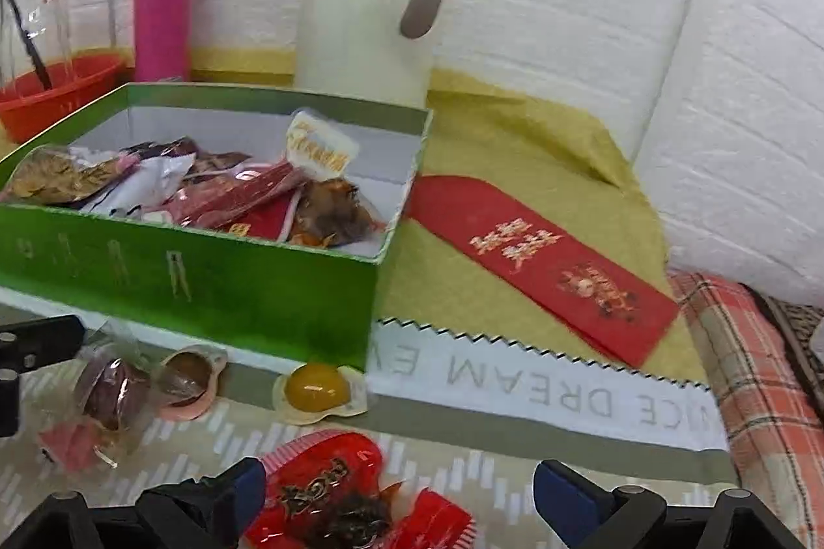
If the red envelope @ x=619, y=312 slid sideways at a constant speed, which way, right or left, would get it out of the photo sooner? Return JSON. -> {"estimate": "right"}
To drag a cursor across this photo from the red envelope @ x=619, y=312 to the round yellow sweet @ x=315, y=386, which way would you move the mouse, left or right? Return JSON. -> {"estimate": "left"}
